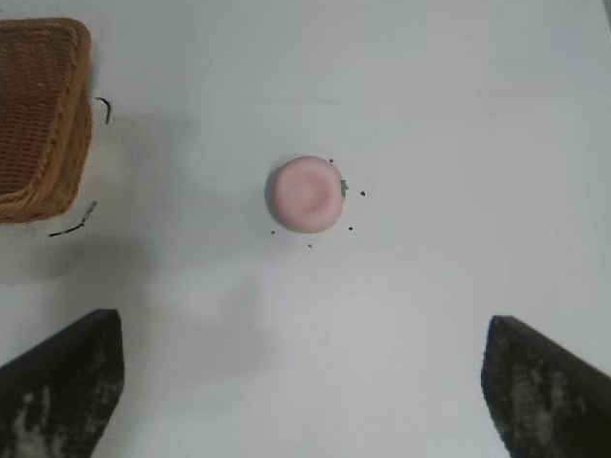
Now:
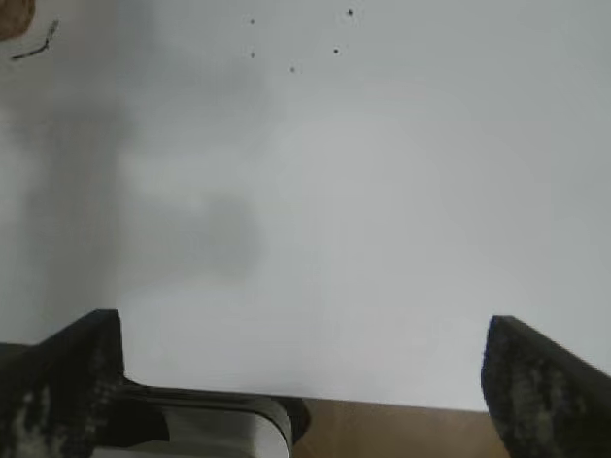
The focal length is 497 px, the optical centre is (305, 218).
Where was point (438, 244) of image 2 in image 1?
out of view
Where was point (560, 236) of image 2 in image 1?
out of view
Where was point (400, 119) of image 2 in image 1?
[425, 321]
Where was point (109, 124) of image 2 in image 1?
hidden
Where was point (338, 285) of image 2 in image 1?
out of view
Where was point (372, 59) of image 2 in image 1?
[391, 240]
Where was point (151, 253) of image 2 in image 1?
out of view
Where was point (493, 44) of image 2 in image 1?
[537, 220]
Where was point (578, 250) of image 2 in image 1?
out of view
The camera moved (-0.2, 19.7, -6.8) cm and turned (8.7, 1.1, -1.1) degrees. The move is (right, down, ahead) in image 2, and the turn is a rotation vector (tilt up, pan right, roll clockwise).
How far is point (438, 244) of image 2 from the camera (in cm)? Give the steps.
In image 1: out of view, so can't triangulate
Estimated depth ≈ 35.3 cm
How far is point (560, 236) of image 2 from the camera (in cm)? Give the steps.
In image 1: out of view, so can't triangulate
Estimated depth ≈ 35.4 cm
